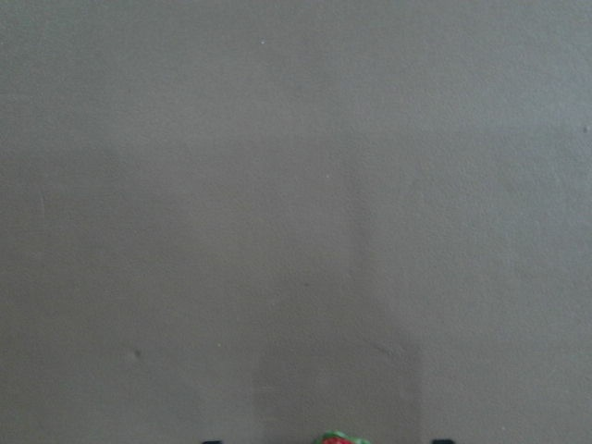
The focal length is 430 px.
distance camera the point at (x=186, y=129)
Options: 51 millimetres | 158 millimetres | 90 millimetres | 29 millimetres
158 millimetres
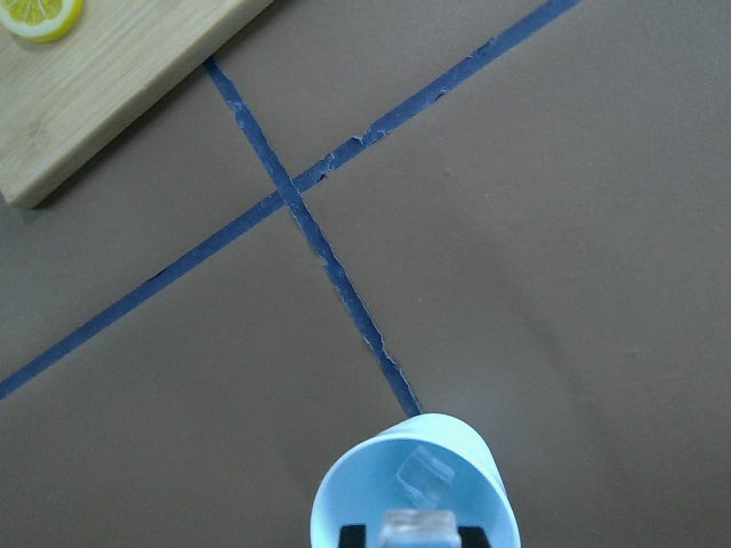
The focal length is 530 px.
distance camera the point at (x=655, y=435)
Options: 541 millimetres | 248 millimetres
248 millimetres
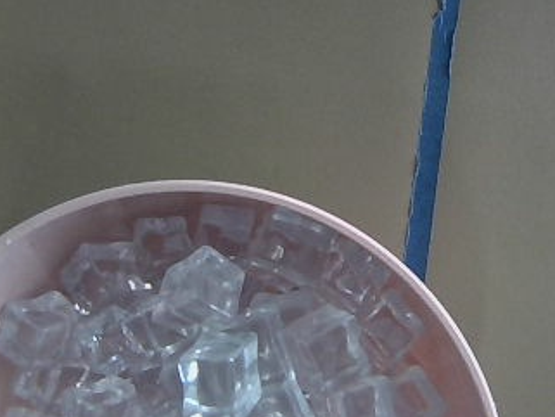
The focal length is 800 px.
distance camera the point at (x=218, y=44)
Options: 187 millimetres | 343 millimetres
343 millimetres
